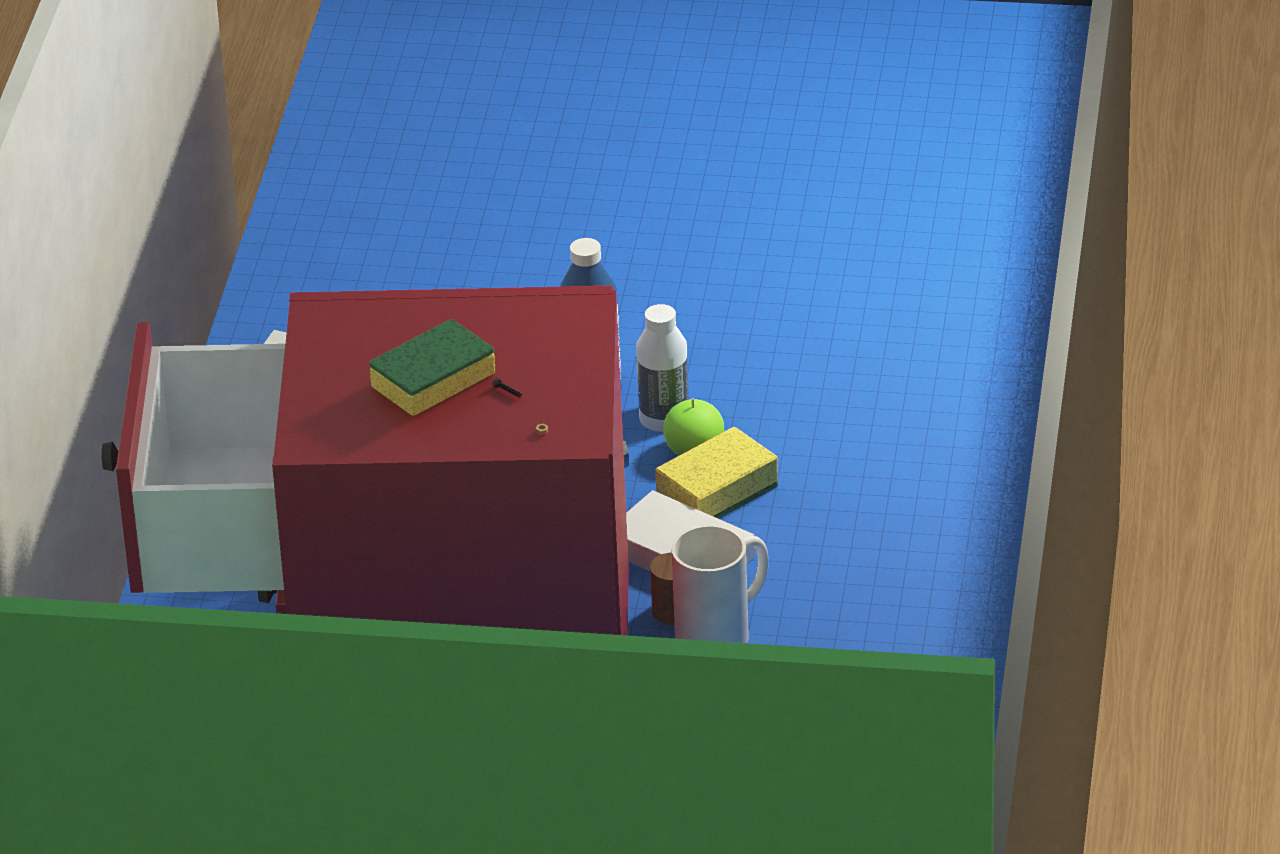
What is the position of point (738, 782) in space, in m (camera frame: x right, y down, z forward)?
(0.080, 0.289, 4.354)

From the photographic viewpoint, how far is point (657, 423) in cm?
533.2

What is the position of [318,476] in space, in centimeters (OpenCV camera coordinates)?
(-28.6, 4.4, 477.7)

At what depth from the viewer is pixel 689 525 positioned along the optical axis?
16.971 ft

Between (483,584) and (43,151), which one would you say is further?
(43,151)

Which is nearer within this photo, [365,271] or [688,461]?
[688,461]

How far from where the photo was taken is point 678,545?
5.029 metres

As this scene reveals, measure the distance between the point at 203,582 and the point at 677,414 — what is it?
60.6cm

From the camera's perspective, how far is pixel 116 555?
5763 mm

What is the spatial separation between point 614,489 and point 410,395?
0.662 feet

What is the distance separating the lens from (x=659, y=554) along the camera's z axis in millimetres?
5140

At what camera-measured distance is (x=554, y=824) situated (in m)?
4.410

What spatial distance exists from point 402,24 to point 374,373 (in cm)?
116.9

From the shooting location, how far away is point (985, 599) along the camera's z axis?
5113 mm

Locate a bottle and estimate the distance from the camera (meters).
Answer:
(660, 367), 5.288 meters

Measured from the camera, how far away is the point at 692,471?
17.136 feet

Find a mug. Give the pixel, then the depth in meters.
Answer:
[714,583], 4.995 meters

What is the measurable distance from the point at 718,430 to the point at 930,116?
63.7cm

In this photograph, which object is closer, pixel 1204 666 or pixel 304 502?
pixel 304 502
